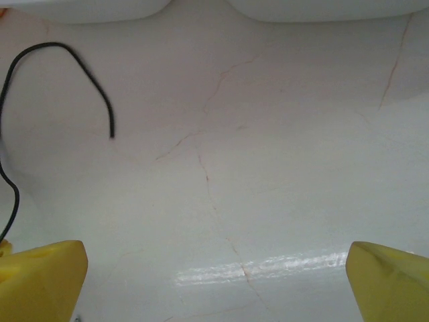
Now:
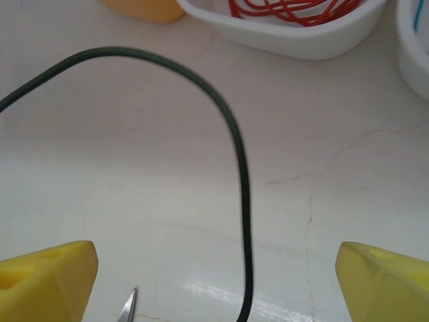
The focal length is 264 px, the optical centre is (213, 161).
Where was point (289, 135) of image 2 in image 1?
[158, 102]
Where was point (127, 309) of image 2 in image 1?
out of view
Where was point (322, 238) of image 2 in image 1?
[223, 191]
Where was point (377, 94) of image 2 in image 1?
[219, 30]
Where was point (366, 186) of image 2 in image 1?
[242, 125]
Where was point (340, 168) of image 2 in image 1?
[214, 117]
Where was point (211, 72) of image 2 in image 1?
[60, 65]
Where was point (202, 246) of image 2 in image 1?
[122, 247]
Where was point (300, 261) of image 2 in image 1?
[213, 222]
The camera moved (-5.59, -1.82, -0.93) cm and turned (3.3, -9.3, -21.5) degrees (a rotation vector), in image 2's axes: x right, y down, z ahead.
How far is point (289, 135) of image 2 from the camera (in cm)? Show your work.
Same point in image 1: (158, 102)
Lens distortion: small
With the camera's turn undone = (158, 102) rotated by (-3.3, 9.3, 21.5) degrees = (223, 110)
Shift in x = 223 - 289 = -66 px
Pixels from centre = 223 - 213 = 10 px
Depth = (focal length * move right - pixels from centre * move ahead) / shift = (264 * (-5.59) - 10 * (-0.93)) / (-66) = (-1475.76 - (-9.3)) / (-66) = -1466.46 / (-66) = 22.2 cm
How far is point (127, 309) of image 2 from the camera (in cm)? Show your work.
Same point in image 1: out of view, so can't triangulate
Depth: about 26.6 cm
